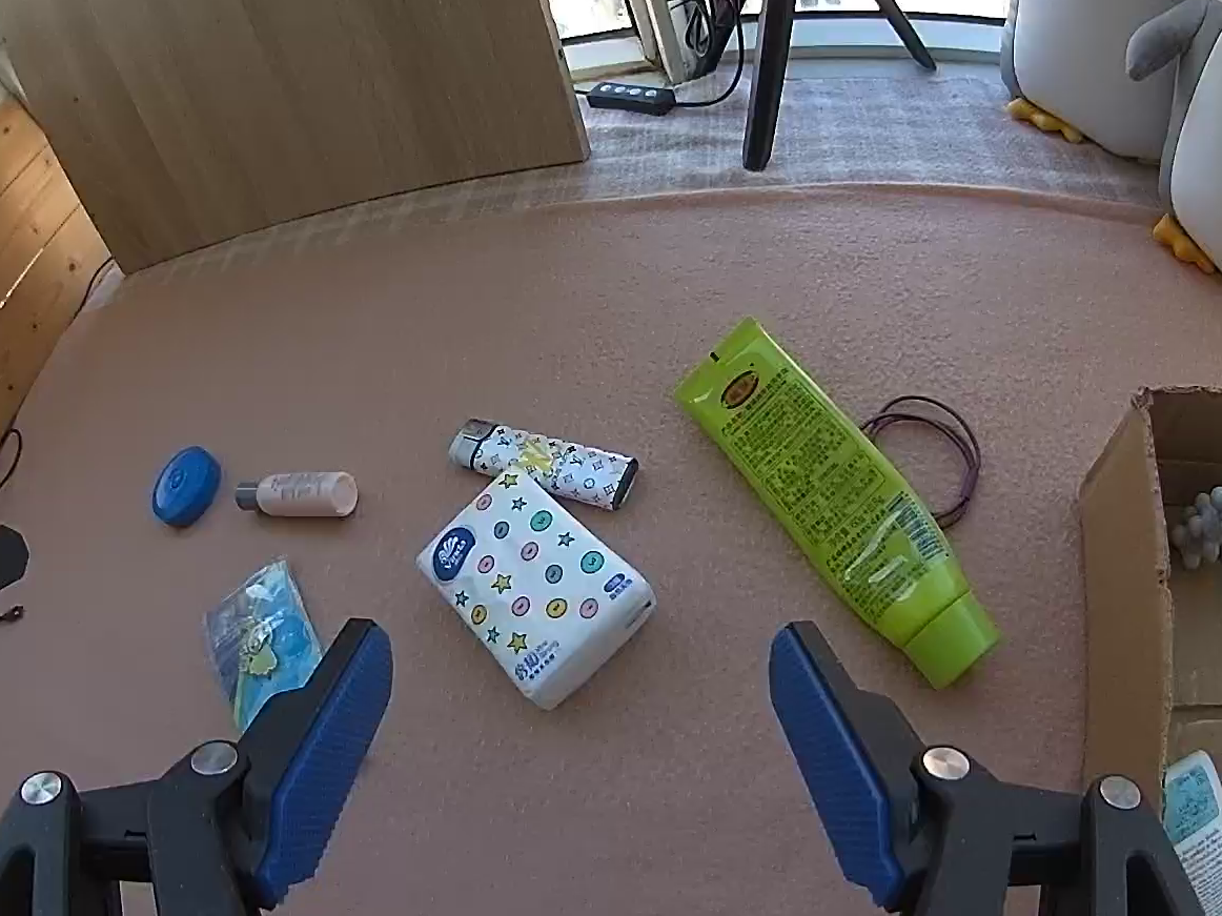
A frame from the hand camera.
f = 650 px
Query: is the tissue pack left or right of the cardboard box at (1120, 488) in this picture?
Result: Left
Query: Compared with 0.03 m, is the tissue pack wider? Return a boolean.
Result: True
